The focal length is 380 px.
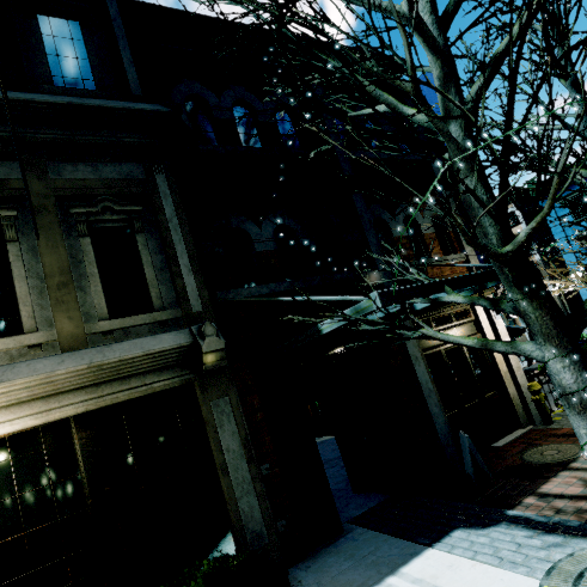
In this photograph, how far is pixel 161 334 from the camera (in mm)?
5139

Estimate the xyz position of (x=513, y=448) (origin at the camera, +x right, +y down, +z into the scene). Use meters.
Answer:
(4.46, 3.19, 7.72)

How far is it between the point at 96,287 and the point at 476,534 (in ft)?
19.9

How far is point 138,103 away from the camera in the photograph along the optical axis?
6233 mm

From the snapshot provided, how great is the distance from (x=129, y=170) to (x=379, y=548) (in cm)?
669

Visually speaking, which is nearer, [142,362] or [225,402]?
[142,362]

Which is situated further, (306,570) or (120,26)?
(120,26)

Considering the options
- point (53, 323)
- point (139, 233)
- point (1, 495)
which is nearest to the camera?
point (1, 495)

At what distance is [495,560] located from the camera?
4.20 metres

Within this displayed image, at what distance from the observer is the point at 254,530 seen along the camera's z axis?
494cm

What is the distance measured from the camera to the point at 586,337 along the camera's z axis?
43.8ft

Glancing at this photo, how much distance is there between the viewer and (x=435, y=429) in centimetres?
735

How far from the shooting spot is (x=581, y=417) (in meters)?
3.26

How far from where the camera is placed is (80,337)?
4743mm

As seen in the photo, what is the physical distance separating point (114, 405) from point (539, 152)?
5.22 meters

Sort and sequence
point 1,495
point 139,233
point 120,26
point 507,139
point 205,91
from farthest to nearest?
point 205,91 → point 120,26 → point 139,233 → point 1,495 → point 507,139

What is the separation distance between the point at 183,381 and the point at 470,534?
4.31 meters

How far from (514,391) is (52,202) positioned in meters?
9.93

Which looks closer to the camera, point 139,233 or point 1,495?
point 1,495

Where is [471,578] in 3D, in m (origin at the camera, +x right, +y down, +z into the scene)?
(1.93, 3.11, 4.00)

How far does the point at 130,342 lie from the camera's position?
489 centimetres

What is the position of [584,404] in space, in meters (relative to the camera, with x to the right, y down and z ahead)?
(2.44, 0.95, 3.25)

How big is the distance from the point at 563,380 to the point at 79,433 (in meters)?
5.16
